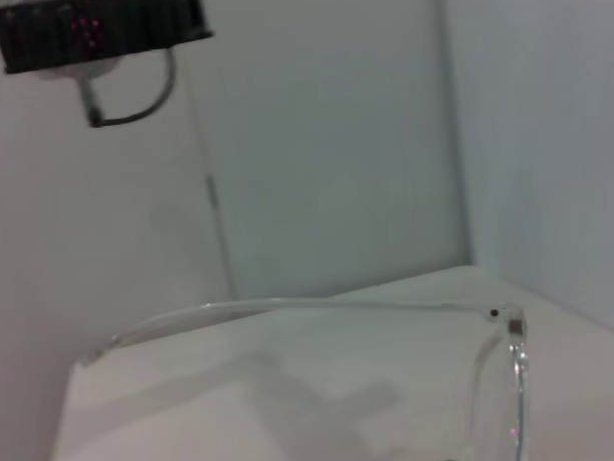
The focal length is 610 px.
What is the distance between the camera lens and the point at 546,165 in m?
0.704

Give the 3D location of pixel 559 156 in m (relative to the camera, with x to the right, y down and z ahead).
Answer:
(0.282, -0.083, 0.679)

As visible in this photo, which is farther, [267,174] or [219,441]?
[267,174]

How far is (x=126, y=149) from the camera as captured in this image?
79.7cm

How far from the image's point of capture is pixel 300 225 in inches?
34.82

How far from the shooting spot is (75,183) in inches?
31.25

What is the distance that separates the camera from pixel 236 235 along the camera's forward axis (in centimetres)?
86.6

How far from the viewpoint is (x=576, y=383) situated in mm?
621

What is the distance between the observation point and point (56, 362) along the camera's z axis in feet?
2.793

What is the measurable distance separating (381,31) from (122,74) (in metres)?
0.347

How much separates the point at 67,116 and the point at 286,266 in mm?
355

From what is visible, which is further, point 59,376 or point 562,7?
point 59,376

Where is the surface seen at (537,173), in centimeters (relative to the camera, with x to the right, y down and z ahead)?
(27.4, -6.8, 72.3)

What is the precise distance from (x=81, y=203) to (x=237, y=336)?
0.269 metres

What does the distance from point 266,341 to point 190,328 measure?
0.139 metres

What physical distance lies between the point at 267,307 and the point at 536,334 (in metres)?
0.374

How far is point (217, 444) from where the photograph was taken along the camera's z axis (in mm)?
589

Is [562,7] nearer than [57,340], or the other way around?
[562,7]

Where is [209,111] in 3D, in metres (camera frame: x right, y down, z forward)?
(-0.129, -0.158, 0.809)

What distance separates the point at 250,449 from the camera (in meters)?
0.572

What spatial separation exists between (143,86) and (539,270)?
1.820 feet
